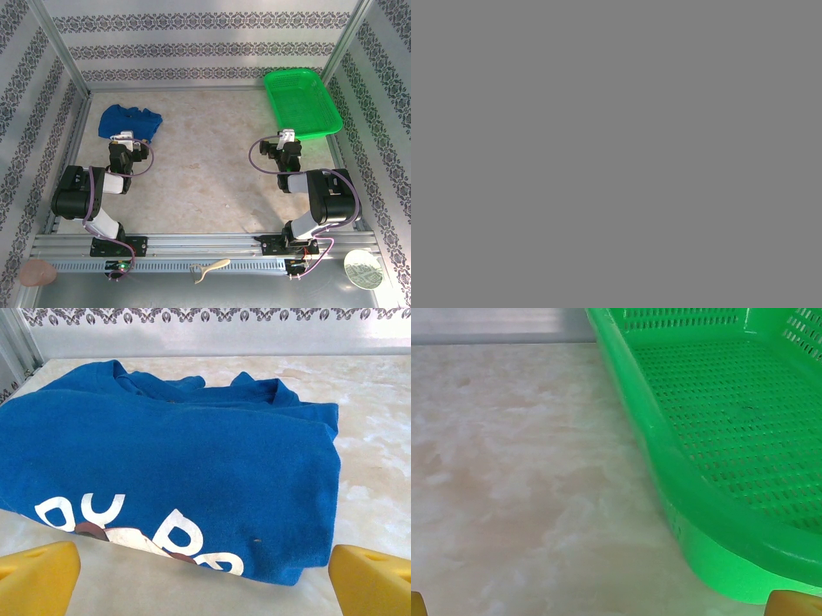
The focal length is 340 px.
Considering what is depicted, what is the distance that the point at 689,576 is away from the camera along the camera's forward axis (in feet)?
0.62

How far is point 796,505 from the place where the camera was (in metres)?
0.23

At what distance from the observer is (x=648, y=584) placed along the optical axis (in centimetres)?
18.5

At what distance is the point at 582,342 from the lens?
415 millimetres

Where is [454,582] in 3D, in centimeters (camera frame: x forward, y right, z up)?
(17.8, -8.9, -6.6)

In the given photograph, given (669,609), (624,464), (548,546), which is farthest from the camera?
(624,464)

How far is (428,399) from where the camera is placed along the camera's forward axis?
0.996 feet

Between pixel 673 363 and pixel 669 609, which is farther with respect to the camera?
pixel 673 363

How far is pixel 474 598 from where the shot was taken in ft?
0.57

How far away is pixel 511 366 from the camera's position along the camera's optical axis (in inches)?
13.83

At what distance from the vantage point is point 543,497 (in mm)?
226

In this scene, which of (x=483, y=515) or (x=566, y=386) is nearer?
(x=483, y=515)

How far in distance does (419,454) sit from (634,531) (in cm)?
17.3

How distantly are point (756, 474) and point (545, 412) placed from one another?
17.5 centimetres

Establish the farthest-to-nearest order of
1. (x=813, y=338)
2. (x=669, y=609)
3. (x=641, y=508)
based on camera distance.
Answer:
(x=813, y=338)
(x=641, y=508)
(x=669, y=609)

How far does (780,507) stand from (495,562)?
0.18 meters

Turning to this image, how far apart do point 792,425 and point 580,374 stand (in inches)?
7.73

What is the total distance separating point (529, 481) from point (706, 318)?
0.27 metres

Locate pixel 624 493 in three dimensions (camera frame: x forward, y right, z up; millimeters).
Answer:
(232, 5, -22)

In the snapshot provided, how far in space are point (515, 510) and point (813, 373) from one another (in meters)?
0.30

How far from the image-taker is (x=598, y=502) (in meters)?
0.23

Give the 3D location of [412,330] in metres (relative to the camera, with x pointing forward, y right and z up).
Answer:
(0.409, -0.250, 0.161)

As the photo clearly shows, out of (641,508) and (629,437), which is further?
(629,437)
